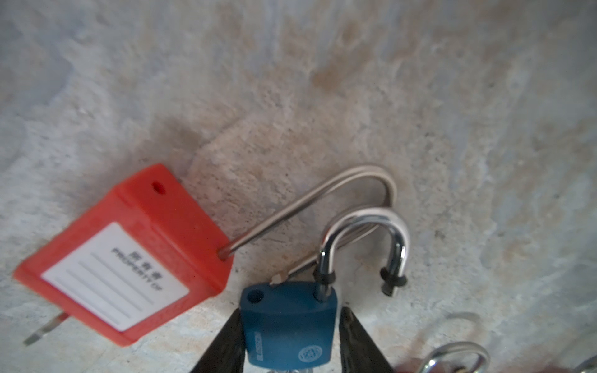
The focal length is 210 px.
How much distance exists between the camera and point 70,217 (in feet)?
0.241

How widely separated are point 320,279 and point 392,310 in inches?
2.01

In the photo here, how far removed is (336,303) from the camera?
7.9cm

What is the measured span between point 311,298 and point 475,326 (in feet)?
0.302

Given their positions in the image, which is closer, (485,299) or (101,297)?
(101,297)

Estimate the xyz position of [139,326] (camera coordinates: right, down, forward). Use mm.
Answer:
(-48, 38, 67)

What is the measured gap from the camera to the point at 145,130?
0.062 meters

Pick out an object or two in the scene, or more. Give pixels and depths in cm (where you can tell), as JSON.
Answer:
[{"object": "red padlock", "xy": [126, 267], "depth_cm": 5.8}, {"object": "key", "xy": [45, 329]}, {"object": "blue padlock", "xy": [288, 333], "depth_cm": 7.9}]

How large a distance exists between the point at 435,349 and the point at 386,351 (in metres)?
0.027

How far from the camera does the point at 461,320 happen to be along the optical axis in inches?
4.05

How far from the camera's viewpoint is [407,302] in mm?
96

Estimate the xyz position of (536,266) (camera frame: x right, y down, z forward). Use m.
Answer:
(0.106, 0.026, 0.089)

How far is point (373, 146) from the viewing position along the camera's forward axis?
0.217 ft

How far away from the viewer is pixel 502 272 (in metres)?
0.090

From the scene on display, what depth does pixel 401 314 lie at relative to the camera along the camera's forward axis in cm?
10.0

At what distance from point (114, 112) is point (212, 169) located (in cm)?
3.0

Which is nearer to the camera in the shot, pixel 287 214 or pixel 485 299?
pixel 287 214

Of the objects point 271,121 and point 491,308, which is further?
point 491,308
